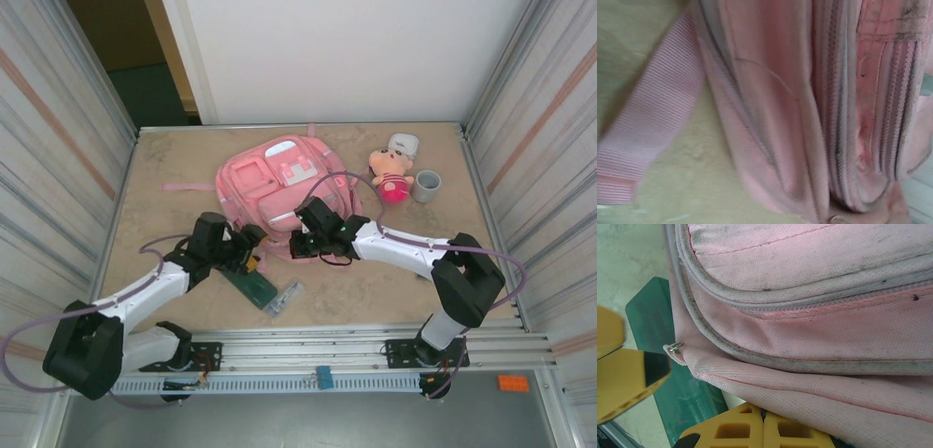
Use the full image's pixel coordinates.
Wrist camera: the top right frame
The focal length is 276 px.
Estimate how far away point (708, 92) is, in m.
0.150
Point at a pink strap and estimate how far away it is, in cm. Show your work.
Position in the image: (649, 132)
Edges: (626, 100), (677, 132)
Span in pixels = sqrt((677 - 626)**2 + (132 - 100)**2) = 60 px
Actual span ~ 3.0 cm
Distance from the camera = focal length * actual span / span in pixels = 276 * 3.0 / 60 = 13.8 cm
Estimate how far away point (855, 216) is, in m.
0.128
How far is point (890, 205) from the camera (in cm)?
15.5
